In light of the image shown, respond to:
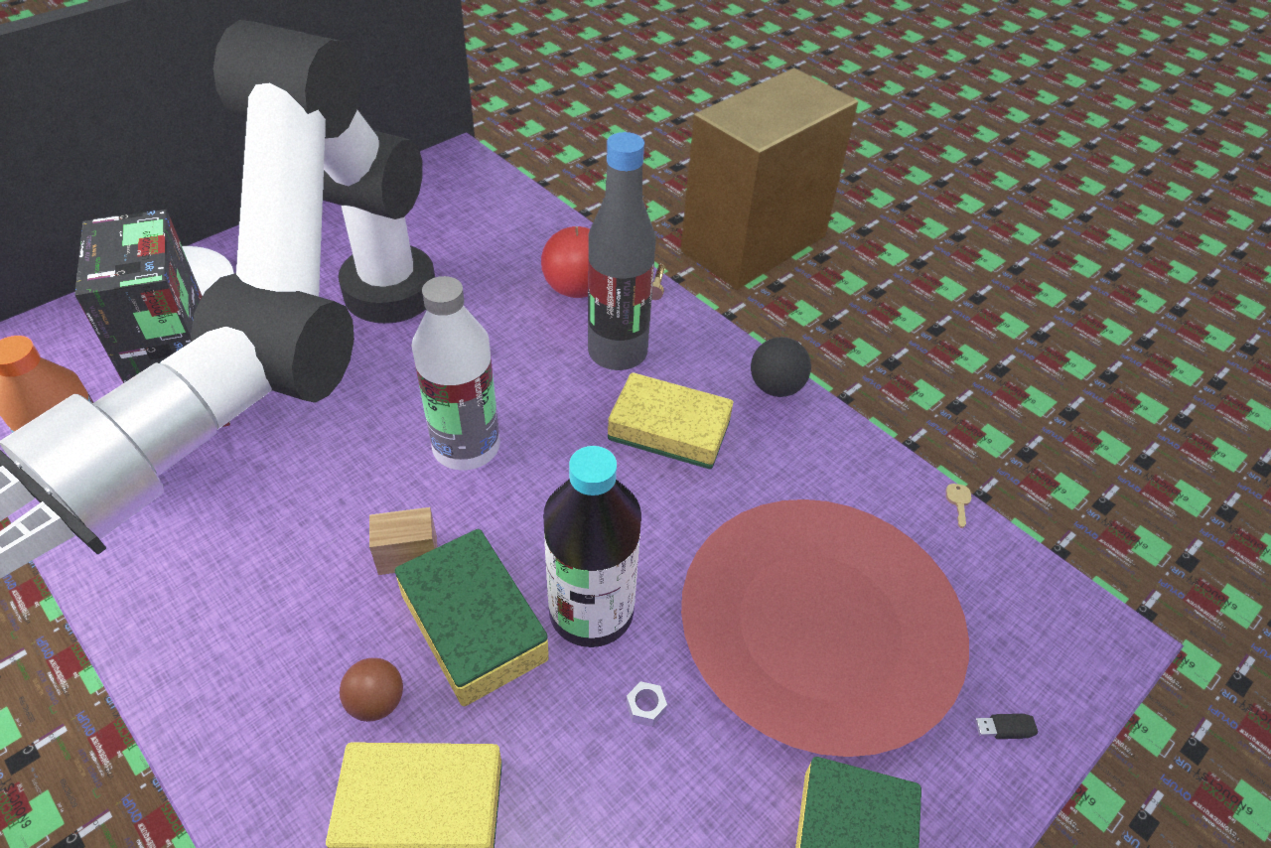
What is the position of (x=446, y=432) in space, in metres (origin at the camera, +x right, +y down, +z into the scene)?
(-0.158, 0.007, 0.756)

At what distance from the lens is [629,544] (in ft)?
1.974

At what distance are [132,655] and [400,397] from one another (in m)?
0.306

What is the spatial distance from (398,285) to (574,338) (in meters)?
0.182

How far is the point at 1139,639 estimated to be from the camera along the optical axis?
2.328ft

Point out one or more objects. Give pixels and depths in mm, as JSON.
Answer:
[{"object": "block", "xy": [400, 537], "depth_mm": 696}, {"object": "nut", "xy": [649, 693], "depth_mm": 656}]

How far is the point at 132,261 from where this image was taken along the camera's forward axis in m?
0.701

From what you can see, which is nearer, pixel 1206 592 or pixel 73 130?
pixel 73 130

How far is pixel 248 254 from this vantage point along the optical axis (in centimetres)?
62.2

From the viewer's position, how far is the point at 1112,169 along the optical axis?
236.4cm

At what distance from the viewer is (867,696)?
26.11 inches

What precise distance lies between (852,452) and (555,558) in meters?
0.337

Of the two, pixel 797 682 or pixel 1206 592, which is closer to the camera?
pixel 797 682

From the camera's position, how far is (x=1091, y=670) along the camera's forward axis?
690mm

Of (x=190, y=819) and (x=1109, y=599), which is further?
(x=1109, y=599)

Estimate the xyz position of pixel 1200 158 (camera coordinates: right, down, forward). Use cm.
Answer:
(151.2, -71.1, 241.8)

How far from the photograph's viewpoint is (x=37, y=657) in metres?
1.349

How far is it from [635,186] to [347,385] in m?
0.334
